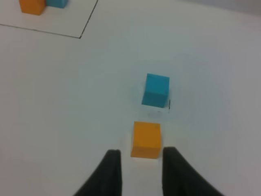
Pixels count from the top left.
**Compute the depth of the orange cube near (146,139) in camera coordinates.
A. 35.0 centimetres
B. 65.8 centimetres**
A. 35.0 centimetres

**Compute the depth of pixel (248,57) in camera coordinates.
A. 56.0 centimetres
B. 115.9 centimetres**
A. 56.0 centimetres

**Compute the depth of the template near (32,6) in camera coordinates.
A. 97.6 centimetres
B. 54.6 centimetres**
B. 54.6 centimetres

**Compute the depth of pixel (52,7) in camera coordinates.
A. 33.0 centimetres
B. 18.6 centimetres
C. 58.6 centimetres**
C. 58.6 centimetres

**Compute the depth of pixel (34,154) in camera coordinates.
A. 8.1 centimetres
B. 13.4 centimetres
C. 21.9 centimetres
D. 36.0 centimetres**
D. 36.0 centimetres

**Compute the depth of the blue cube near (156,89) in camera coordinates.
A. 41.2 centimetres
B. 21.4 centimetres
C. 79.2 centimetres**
A. 41.2 centimetres

